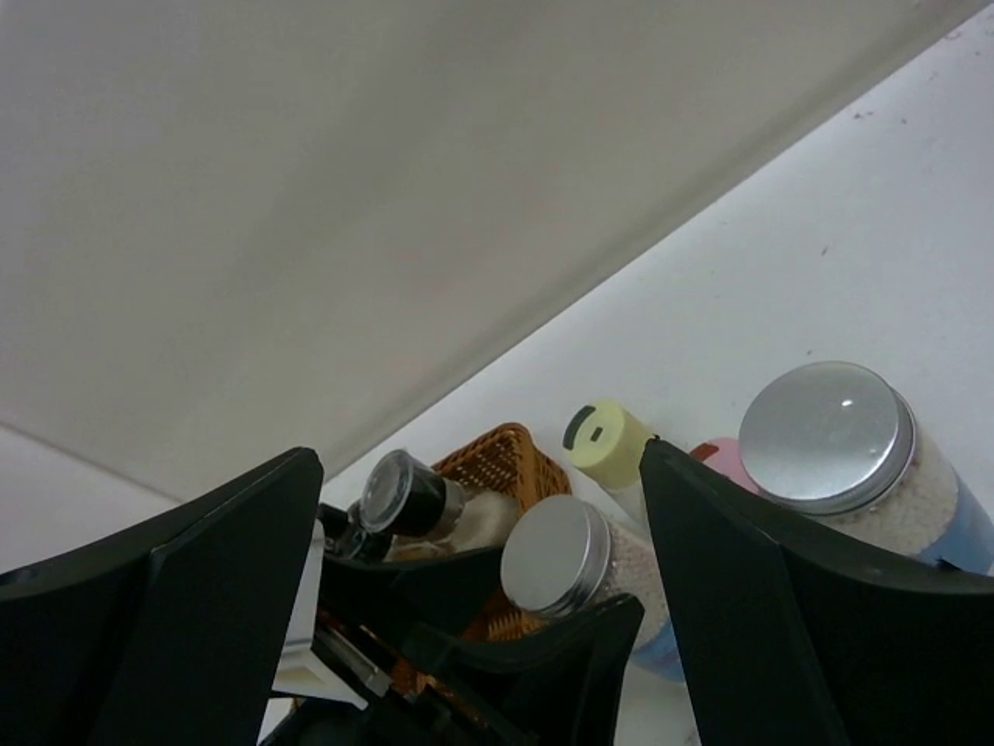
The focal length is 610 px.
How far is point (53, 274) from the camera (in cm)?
66.6
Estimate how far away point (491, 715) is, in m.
0.193
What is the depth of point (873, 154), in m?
0.461
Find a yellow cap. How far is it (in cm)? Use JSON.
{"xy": [606, 435], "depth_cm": 35.5}
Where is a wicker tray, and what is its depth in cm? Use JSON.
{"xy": [502, 462], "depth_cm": 53.8}
